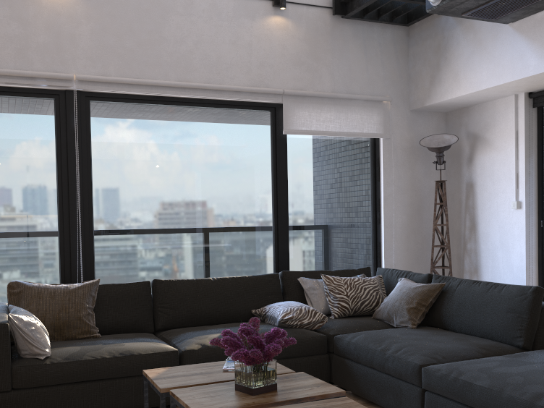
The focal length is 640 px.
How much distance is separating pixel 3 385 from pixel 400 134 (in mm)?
3843

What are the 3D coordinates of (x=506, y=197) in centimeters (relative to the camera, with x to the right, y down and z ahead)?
(192, -5, 520)

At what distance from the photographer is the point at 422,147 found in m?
5.84

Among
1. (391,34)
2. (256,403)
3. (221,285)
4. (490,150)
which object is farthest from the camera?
(391,34)

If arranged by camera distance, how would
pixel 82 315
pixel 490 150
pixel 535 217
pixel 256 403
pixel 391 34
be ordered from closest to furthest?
pixel 256 403
pixel 82 315
pixel 535 217
pixel 490 150
pixel 391 34

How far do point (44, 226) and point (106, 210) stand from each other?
1.48 ft

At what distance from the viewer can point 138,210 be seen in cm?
493

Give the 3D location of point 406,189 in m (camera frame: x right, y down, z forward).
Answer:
(1.22, -0.13, 5.76)

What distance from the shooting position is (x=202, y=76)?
5.07m

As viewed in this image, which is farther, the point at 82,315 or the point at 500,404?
the point at 82,315

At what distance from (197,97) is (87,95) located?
2.69 ft

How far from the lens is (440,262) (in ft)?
19.3

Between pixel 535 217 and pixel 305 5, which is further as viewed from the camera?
pixel 305 5

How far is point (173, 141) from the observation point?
5053mm

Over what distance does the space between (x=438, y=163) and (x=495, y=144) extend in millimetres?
512

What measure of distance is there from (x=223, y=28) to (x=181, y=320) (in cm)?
232

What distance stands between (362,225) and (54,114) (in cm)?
268

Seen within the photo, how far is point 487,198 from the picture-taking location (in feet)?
17.7

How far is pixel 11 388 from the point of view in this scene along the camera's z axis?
3397 mm

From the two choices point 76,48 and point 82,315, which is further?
point 76,48

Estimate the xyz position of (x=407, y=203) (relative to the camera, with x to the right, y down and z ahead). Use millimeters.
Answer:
(1225, -3, 5758)

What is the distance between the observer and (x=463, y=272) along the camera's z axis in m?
5.69

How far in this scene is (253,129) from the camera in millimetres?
5307
